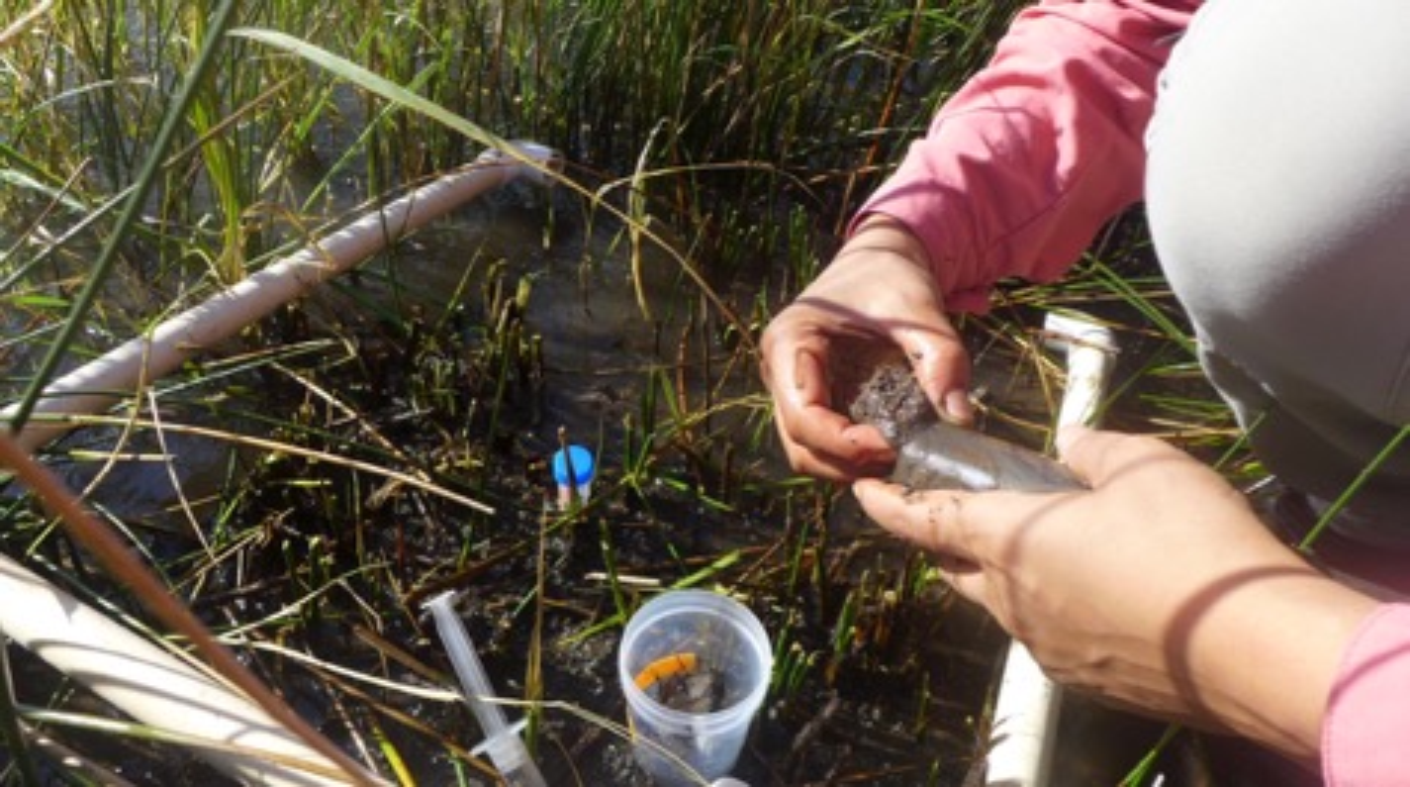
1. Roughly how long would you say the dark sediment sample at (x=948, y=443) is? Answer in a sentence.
Taking its longest dimension, the dark sediment sample at (x=948, y=443) measures about 11.0 centimetres.
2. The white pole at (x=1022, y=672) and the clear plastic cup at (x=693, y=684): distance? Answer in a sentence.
The distance from the white pole at (x=1022, y=672) to the clear plastic cup at (x=693, y=684) is 16.1 centimetres.
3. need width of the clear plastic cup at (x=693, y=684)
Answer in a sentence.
To fit around the clear plastic cup at (x=693, y=684), the fingers should spread 7.4 centimetres.
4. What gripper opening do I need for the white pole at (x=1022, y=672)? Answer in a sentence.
The estimated width of the white pole at (x=1022, y=672) is 3.2 centimetres.
